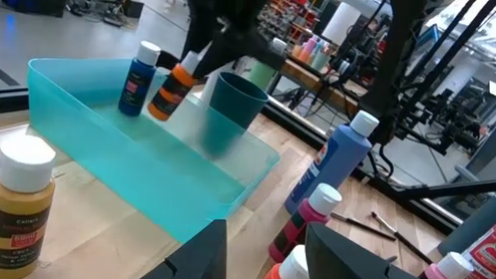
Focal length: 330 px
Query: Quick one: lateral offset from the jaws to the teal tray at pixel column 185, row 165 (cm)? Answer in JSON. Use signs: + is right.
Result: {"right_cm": -8.2}
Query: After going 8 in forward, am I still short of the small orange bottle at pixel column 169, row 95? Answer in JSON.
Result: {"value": true}
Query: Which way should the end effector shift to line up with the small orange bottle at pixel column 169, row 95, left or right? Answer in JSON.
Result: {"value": "left"}
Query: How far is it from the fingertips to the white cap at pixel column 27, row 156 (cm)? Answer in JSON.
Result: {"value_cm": 15.4}
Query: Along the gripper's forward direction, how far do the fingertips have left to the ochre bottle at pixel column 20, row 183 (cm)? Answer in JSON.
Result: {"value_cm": 7.9}
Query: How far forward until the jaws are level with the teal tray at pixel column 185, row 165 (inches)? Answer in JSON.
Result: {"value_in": 13.4}
